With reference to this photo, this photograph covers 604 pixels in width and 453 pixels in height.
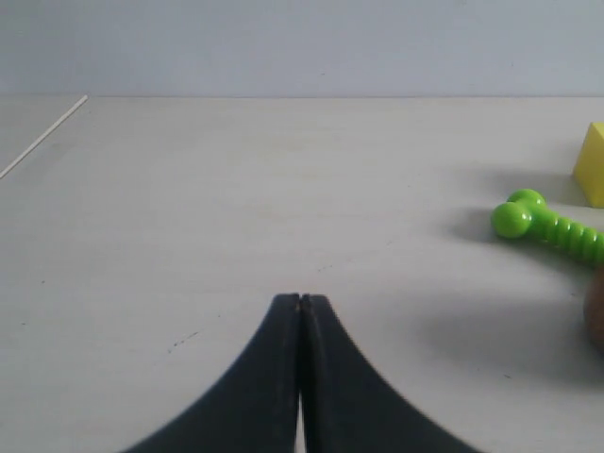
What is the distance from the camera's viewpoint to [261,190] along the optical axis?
478 millimetres

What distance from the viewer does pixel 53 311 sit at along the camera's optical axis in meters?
0.35

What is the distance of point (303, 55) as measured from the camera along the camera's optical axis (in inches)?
25.01

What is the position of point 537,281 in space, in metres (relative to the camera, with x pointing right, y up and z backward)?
(0.177, -0.057, -0.350)

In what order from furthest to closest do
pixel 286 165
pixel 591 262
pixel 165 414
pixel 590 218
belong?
1. pixel 286 165
2. pixel 590 218
3. pixel 591 262
4. pixel 165 414

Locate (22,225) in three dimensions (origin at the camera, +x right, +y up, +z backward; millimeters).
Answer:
(-262, -18, -443)

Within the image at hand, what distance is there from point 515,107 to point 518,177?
0.19m

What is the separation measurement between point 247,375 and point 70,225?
16.41 inches

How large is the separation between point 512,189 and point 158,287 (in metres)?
0.34

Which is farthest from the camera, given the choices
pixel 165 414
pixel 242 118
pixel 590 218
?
pixel 242 118

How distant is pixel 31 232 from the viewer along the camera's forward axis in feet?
1.42

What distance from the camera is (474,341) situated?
310 mm

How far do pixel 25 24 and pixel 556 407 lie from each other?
74.3 centimetres

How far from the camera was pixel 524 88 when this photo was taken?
2.077 ft

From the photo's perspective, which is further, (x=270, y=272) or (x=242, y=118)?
(x=242, y=118)

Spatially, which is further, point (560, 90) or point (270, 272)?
point (560, 90)

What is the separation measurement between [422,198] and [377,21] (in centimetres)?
27.8

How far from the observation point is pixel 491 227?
1.335ft

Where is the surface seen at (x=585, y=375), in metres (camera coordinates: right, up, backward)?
(0.171, -0.102, -0.281)

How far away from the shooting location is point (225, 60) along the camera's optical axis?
2.129 feet

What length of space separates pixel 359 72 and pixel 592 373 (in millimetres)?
468

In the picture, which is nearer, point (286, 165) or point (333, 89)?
point (286, 165)

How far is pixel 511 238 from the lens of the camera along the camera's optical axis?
1.273 feet
